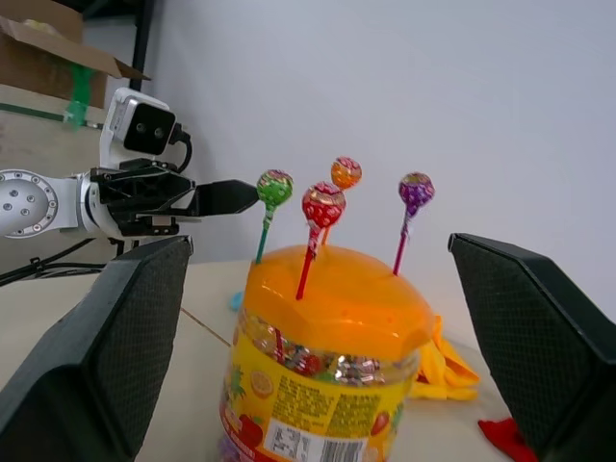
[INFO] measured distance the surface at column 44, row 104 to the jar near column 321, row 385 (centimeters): 101.5
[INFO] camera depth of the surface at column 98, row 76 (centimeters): 101.3
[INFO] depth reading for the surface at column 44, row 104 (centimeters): 90.8
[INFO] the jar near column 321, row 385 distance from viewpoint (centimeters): 22.7
